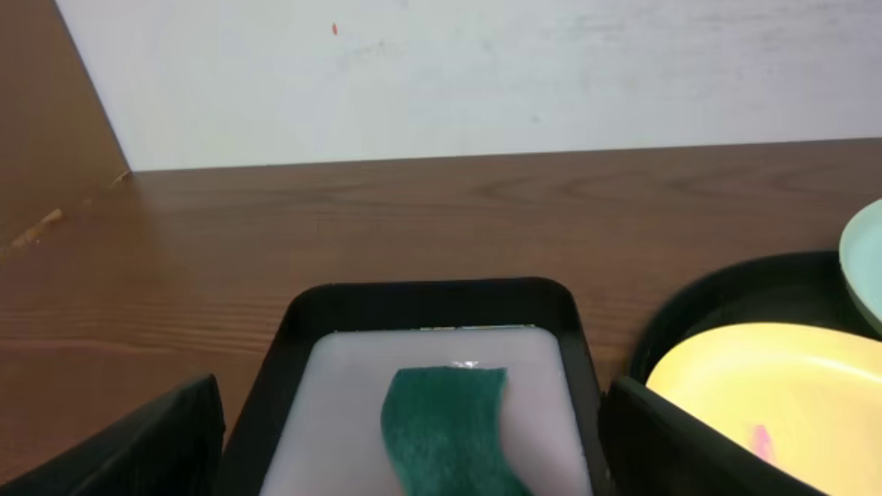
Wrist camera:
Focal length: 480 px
the yellow plate seen at [771, 393] sideways correction (m)	right by 0.203
forward TCP travel left to the yellow plate seen at [771, 393] (m)	0.130
